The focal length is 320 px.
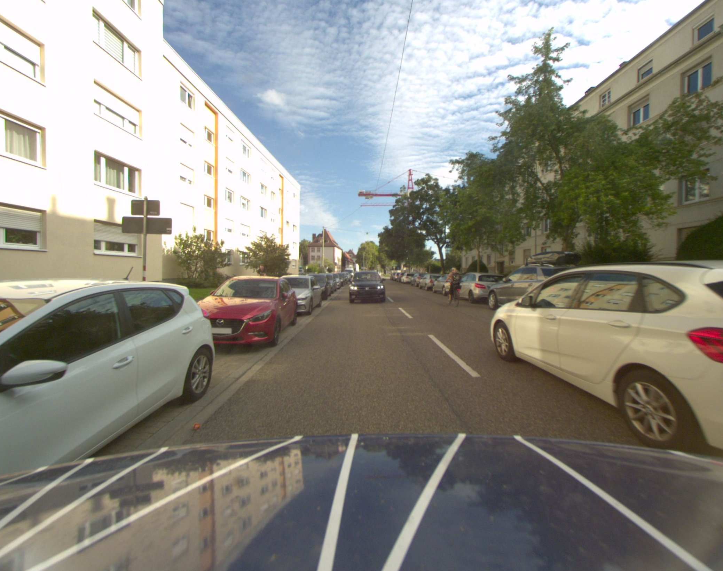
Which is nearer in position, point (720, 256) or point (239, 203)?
point (720, 256)

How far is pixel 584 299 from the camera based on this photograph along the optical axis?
3558 mm

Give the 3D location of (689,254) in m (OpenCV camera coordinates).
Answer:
(12.33, -1.16, 12.12)

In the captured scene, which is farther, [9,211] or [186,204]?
[186,204]

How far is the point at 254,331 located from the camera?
5996 mm

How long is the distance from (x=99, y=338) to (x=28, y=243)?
1205 cm

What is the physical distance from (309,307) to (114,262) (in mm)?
8981

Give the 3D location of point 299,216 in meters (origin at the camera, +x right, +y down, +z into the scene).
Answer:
(-10.39, -11.54, 52.26)

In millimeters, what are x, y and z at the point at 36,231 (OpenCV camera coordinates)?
(-10814, -1792, 10268)

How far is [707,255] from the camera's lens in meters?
11.5

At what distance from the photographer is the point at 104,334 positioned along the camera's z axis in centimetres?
263

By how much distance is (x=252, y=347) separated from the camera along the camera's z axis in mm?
5969

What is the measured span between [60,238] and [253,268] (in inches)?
687

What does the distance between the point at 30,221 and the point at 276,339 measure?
10.1 metres

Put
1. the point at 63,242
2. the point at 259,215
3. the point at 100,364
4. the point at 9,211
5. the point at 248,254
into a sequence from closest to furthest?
the point at 100,364
the point at 9,211
the point at 63,242
the point at 248,254
the point at 259,215

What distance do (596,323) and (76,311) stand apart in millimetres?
4986

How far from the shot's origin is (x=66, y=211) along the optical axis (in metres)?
11.1

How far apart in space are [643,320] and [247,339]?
5.59m

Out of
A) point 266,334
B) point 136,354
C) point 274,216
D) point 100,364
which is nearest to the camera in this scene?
point 100,364

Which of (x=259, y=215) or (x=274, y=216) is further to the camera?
(x=274, y=216)

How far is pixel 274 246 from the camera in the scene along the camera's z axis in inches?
1162

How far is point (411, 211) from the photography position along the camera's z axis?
3831 centimetres

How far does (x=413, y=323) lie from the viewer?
396 inches
